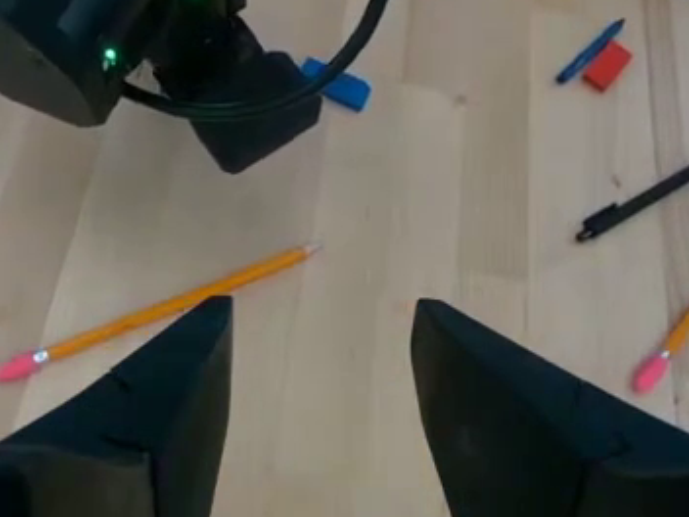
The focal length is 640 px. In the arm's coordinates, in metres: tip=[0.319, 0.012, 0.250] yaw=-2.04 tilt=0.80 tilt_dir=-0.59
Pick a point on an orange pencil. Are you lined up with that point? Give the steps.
Orange pencil: pixel (650, 371)
Where the gripper would land if lowered straight down: (228, 460)
Error right in the picture ≈ 0.255 m
Error up in the picture ≈ 0.053 m
Picture right, in the arm's axes = (cos(yaw), sin(yaw)) = (cos(-2.04), sin(-2.04)) = (-0.452, -0.892)
Picture up, in the arm's axes = (-sin(yaw), cos(yaw)) = (0.892, -0.452)
Move = error right × picture right + error up × picture up = 0.255 × (-0.452, -0.892) + 0.053 × (0.892, -0.452) = (-0.068, -0.251) m
Goal = tip + move = (0.319, 0.012) + (-0.068, -0.251) = (0.251, -0.239) m
Length of the move = √((-0.068)² + (-0.251)²) = 0.260 m
Lined up (within 0.02 m)? 0.260 ≥ 0.02, so no
